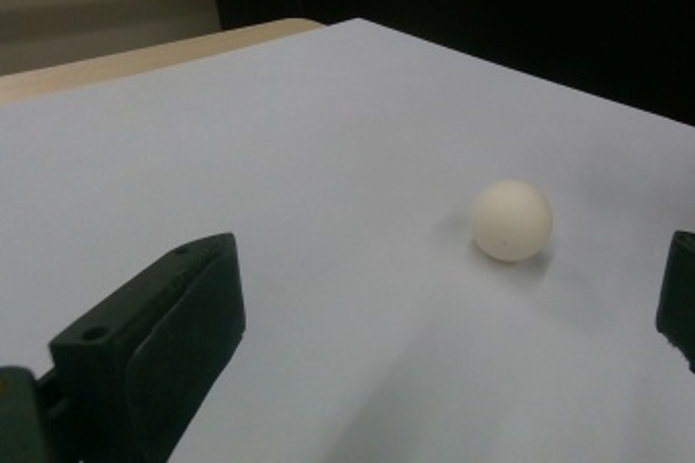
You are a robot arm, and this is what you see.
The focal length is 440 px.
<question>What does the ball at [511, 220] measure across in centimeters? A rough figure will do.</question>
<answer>About 4 centimetres.</answer>
